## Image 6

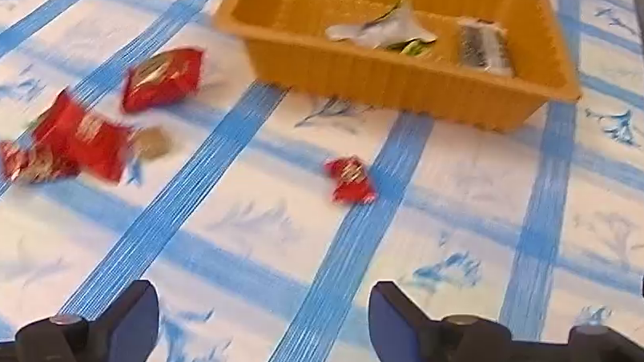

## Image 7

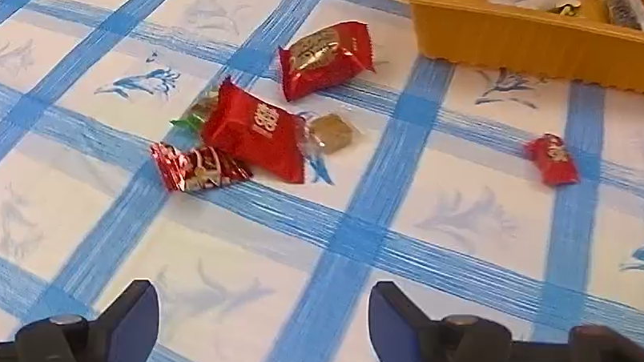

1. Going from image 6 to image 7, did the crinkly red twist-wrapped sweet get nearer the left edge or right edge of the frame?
right edge
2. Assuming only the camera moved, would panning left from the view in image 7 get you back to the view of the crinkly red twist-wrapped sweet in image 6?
no
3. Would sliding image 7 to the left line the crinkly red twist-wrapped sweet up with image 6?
yes
